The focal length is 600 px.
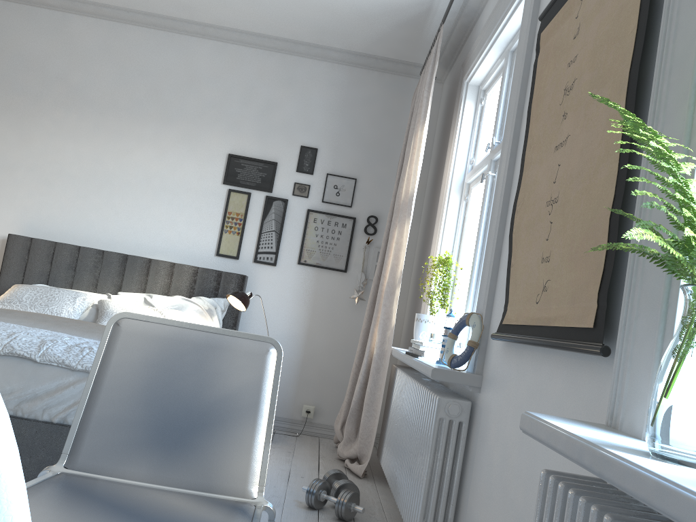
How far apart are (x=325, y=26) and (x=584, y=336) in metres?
3.43

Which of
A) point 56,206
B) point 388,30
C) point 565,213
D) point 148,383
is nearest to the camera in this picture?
point 148,383

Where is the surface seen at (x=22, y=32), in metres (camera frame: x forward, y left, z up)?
(4.46, 2.41, 1.78)

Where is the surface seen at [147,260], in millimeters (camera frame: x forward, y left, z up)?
(4229, 1405, 80)

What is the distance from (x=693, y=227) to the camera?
2.85 ft

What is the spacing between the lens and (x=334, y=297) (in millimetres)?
4433

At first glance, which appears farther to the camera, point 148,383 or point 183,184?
point 183,184

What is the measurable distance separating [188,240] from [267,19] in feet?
5.43

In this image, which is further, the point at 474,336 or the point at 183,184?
the point at 183,184

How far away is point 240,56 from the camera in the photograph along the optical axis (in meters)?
4.53

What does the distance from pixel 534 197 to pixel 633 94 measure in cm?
55

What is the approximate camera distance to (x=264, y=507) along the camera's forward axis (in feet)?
4.32

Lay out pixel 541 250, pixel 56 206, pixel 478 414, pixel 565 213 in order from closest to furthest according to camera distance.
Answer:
pixel 565 213 → pixel 541 250 → pixel 478 414 → pixel 56 206

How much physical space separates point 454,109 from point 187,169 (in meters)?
2.00

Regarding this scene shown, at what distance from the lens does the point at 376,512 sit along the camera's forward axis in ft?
9.26

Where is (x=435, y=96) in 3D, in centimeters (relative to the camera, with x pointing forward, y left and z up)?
(457, -66, 133)

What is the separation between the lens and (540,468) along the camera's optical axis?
5.01ft

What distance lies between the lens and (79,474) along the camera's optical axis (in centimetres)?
131

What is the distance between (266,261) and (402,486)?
2266mm

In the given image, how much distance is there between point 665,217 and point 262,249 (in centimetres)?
352

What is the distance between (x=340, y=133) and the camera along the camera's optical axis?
4.52 m

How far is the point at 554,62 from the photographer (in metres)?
1.85

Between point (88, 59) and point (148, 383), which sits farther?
point (88, 59)
